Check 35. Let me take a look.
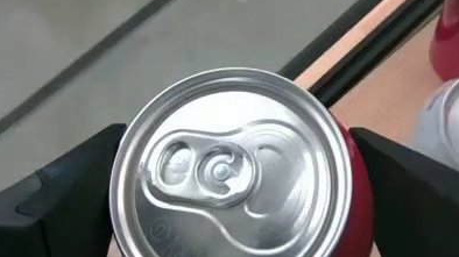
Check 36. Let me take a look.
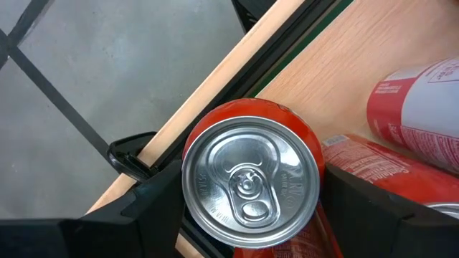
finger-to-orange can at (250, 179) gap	22 mm
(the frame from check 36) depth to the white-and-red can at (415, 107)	126 mm
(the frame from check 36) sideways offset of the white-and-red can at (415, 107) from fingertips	right: 90 mm
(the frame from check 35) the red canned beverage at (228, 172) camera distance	82 mm
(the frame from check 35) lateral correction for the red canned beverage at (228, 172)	left: 5 mm
